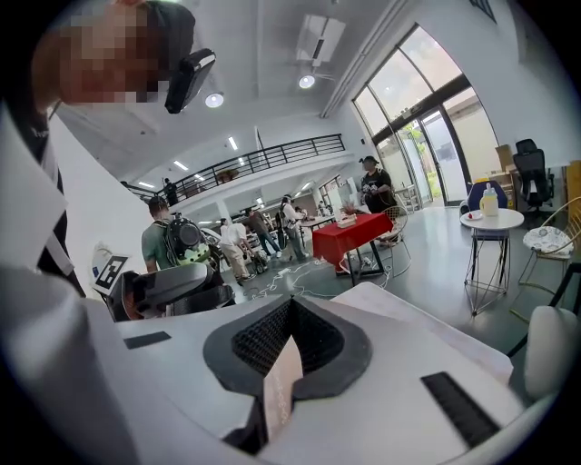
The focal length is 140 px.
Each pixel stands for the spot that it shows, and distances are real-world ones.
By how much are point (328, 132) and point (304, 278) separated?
5457 mm

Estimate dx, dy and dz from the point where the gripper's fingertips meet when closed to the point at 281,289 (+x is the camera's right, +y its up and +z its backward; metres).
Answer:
(-0.158, -0.934, -1.975)

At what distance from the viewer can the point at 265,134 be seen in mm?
4569

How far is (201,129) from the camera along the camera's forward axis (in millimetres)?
4045

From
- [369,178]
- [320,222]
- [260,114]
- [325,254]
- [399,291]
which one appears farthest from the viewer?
[260,114]

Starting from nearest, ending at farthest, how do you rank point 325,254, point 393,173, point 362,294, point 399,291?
point 362,294, point 399,291, point 325,254, point 393,173

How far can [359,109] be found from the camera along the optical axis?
3552 mm

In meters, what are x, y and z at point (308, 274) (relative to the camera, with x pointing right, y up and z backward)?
(0.273, -0.809, -2.273)

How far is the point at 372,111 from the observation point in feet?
10.473

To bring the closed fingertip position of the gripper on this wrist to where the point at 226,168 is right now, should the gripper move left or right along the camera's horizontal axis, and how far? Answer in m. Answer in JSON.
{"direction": "left", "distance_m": 2.442}

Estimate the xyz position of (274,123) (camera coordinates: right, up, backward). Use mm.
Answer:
(-672, 3985, -4490)

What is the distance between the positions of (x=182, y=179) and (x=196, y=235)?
477.2 centimetres

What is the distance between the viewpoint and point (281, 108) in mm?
4324

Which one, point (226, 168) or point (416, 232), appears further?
point (226, 168)

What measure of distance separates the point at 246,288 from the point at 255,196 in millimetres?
4428

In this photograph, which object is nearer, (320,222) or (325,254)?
(325,254)

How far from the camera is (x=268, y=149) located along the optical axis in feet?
14.672

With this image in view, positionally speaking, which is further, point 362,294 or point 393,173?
point 393,173

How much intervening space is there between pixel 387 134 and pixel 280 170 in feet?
11.656

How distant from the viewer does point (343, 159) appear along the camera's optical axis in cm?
466.8

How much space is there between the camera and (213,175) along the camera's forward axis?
4.402 m

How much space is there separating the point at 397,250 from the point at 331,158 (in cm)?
398.2

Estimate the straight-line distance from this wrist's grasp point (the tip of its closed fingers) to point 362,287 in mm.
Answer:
587

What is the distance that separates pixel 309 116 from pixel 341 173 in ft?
9.149

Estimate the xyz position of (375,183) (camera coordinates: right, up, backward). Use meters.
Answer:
(1.322, 0.694, -1.942)

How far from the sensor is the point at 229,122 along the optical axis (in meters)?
4.191

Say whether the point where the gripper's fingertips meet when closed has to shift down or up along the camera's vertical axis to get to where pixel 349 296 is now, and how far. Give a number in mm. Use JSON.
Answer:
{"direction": "down", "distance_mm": 244}
